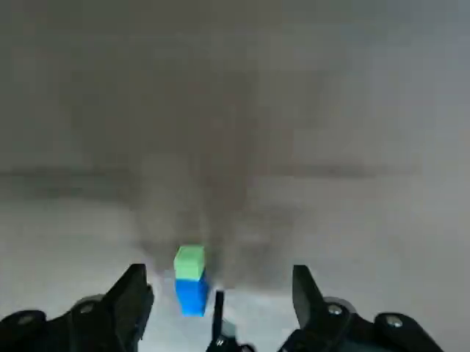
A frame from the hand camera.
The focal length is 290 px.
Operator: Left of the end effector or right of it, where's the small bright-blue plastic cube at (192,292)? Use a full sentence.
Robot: The small bright-blue plastic cube at (192,292) is positioned to the gripper's left.
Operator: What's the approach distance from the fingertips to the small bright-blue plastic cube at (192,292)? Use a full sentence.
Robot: The remaining forward travel before the fingers are even with the small bright-blue plastic cube at (192,292) is 74 millimeters.
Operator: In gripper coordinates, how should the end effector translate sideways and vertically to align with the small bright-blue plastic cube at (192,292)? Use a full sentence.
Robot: To center the small bright-blue plastic cube at (192,292) on the tool axis, the gripper moves 30 millimeters left and 54 millimeters down.
